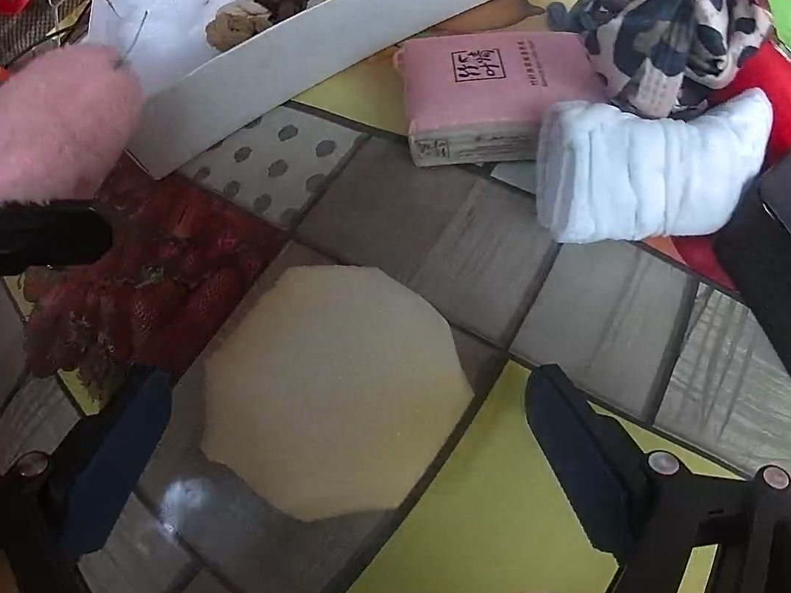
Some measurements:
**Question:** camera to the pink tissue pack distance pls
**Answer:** 0.140 m.

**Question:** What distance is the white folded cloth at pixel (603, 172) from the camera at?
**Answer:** 0.109 m.

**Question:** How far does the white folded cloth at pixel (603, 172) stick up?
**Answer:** 0.043 m.

